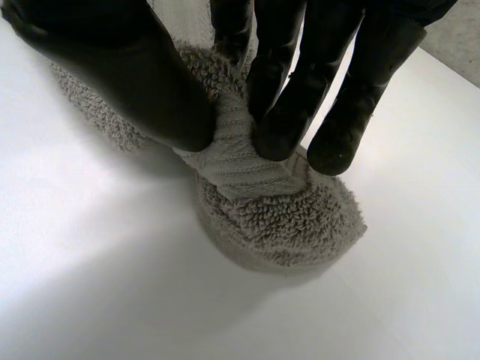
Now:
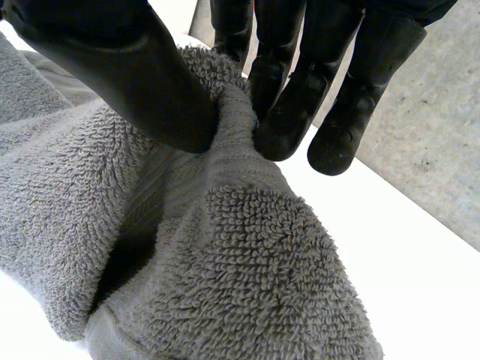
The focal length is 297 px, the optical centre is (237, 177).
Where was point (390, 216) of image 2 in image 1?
[449, 95]
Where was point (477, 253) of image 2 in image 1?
out of view
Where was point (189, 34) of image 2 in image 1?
out of view
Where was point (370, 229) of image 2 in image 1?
[428, 106]
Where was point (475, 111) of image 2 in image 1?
out of view
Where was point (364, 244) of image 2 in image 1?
[422, 120]
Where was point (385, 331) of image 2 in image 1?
[450, 203]
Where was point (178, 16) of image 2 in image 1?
out of view
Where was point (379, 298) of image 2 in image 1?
[441, 172]
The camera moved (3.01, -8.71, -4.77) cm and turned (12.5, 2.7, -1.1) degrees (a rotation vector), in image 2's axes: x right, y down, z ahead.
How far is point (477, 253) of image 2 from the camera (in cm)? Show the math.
Same point in image 1: out of view, so can't triangulate
Depth ≈ 52.5 cm
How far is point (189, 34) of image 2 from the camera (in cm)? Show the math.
Same point in image 1: out of view, so can't triangulate
Depth ≈ 94.5 cm
